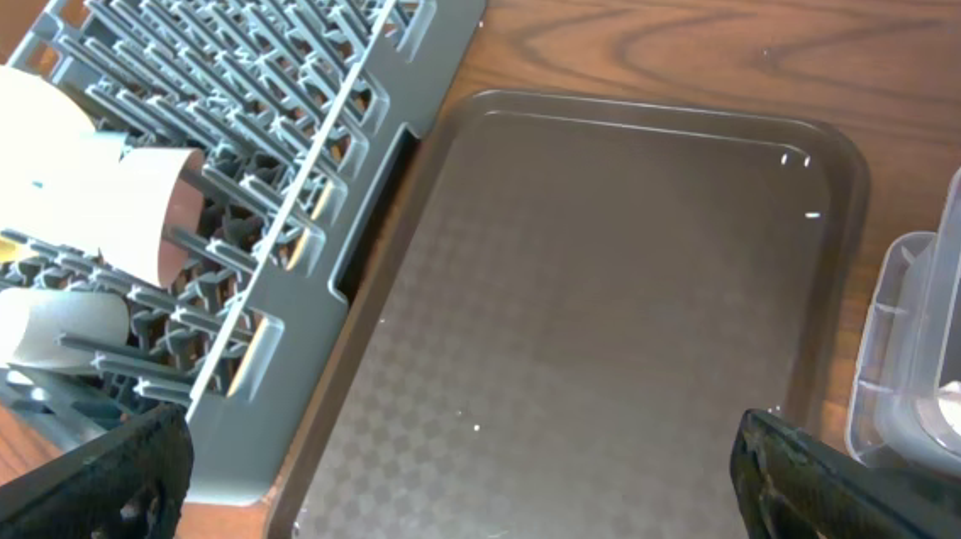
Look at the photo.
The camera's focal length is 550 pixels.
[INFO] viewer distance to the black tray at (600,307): 36.5 cm
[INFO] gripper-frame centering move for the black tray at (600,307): 9.5 cm right, 11.2 cm down
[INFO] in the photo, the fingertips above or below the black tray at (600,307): below
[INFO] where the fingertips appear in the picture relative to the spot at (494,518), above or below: above
